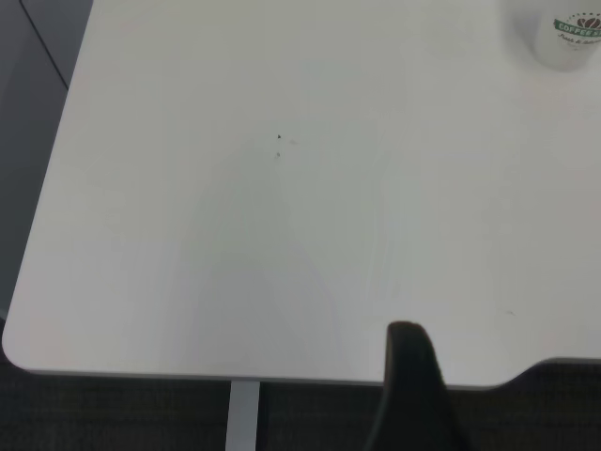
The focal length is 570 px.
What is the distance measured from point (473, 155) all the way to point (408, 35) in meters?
0.16

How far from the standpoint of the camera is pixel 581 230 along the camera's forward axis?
1.703 ft

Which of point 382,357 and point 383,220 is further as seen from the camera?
point 383,220

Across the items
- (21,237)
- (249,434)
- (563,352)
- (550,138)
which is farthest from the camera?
(249,434)

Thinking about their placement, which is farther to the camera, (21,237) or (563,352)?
(21,237)

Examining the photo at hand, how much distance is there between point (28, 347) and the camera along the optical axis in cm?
48.1

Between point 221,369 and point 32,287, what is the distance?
0.18 metres

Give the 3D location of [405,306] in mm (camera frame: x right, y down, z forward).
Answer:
(84, 64, 491)

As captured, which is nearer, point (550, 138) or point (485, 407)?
point (550, 138)

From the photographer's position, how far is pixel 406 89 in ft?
1.93

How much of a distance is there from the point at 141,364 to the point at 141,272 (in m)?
0.08

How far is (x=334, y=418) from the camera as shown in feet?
4.18

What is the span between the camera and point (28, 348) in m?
0.48

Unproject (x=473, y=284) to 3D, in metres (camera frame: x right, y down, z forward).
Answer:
(0.144, 0.045, 0.499)

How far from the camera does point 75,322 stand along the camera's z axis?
19.28 inches

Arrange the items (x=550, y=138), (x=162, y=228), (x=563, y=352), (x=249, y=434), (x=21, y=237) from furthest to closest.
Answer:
(x=249, y=434) > (x=21, y=237) > (x=550, y=138) > (x=162, y=228) > (x=563, y=352)

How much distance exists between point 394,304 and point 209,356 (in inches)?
6.35

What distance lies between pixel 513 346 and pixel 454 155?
18.7 centimetres

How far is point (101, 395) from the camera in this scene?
1.31 metres

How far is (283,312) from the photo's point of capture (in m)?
0.49

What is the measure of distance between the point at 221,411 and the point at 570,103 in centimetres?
99.6

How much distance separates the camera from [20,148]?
0.96 meters

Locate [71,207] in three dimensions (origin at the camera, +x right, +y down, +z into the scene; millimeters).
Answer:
(-218, -23, 537)
